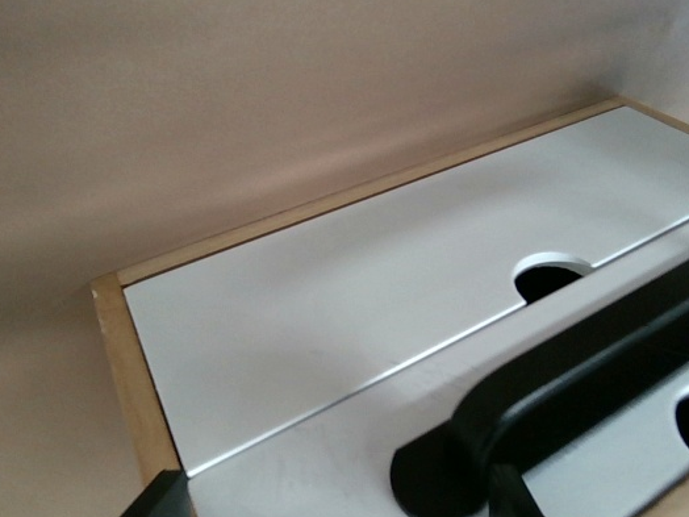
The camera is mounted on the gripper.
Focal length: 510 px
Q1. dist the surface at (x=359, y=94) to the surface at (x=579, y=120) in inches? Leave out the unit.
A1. 6.5

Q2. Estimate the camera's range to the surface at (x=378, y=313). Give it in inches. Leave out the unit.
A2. 8.4

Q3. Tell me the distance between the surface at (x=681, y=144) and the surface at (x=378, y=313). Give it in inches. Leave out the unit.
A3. 9.0

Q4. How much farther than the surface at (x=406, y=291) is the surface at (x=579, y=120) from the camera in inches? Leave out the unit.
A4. 4.2

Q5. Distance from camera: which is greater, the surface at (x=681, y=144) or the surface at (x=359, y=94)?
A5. surface at (x=681, y=144)

